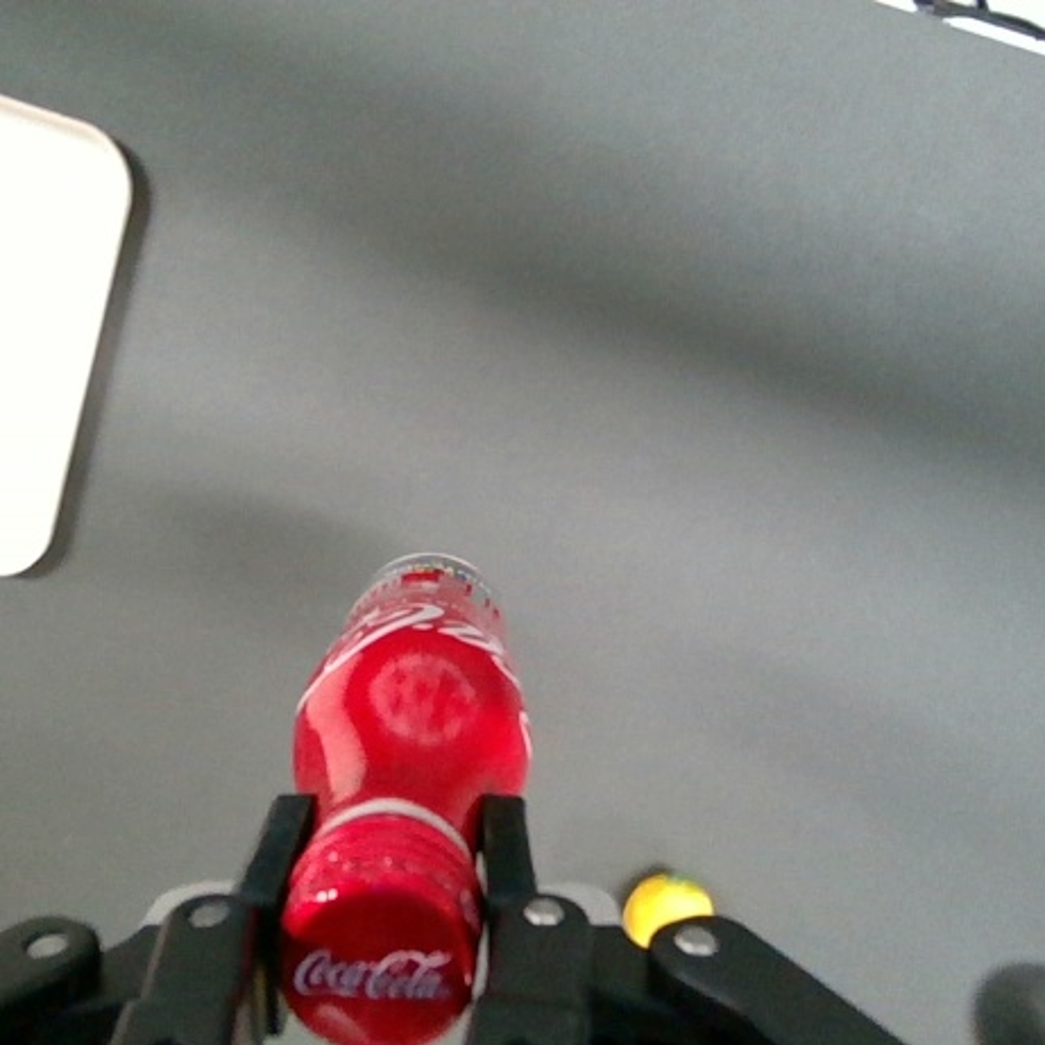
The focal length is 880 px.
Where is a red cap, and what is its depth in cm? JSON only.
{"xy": [381, 912], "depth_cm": 10.5}
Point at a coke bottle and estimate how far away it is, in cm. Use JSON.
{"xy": [413, 719], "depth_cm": 14.8}
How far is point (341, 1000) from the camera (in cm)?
10.8
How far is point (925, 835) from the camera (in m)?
0.526
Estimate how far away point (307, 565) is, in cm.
52.2
